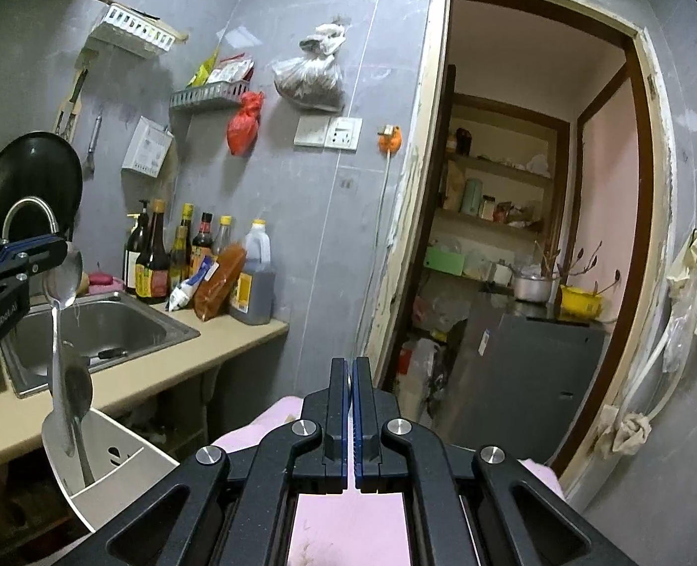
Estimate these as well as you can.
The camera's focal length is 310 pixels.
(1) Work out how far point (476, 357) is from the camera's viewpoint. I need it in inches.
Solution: 45.0 in
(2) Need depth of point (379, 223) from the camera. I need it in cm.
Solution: 70.2 cm
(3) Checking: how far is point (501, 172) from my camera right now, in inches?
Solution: 69.4 in
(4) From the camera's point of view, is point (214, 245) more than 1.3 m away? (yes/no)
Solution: No
